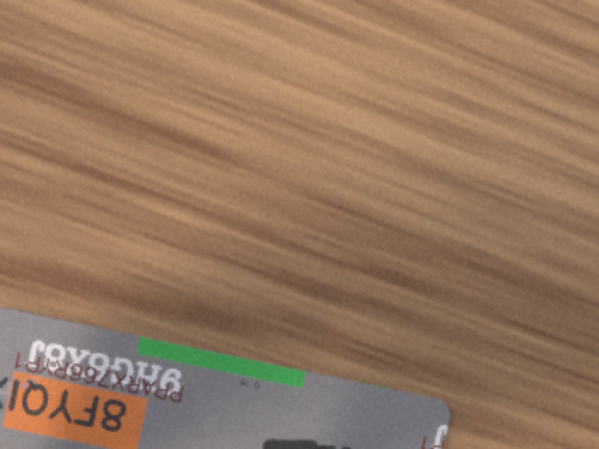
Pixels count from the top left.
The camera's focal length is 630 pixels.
the spot at (227, 186) camera depth (centimetres): 11.3
dist the spot at (299, 417) to the spot at (395, 82) (centimetres): 6.2
the spot at (395, 82) observed depth (centimetres): 11.8
